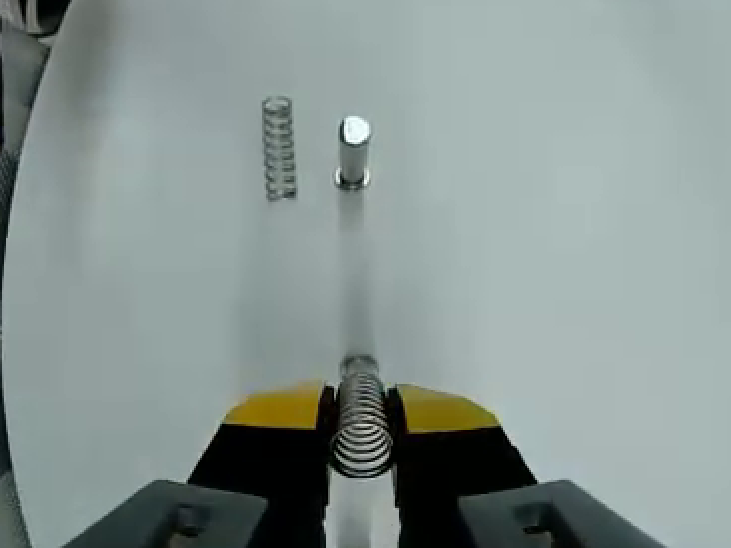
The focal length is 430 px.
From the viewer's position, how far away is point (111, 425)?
0.593 ft

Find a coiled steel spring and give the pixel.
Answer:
(359, 439)

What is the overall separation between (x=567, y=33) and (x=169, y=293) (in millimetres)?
299

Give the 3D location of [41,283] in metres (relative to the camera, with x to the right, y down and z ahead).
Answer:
(-0.182, 0.012, 0.190)

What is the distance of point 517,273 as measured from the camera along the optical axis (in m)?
0.208

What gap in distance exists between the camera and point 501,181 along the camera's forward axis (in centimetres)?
21.5

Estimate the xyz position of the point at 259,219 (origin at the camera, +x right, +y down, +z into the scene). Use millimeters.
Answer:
(-52, -27, 203)

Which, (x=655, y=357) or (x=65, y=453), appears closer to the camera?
(x=65, y=453)

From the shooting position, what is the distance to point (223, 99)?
0.697ft

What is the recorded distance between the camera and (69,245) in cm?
19.4

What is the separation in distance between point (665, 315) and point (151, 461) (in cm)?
29.5

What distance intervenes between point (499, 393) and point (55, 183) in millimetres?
272

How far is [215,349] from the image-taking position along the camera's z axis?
0.630ft

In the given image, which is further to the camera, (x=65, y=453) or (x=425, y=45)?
(x=425, y=45)

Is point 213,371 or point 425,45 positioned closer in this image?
point 213,371

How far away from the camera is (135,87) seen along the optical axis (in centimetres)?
21.0

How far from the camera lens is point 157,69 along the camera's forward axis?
0.213m

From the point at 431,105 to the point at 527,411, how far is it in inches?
6.71
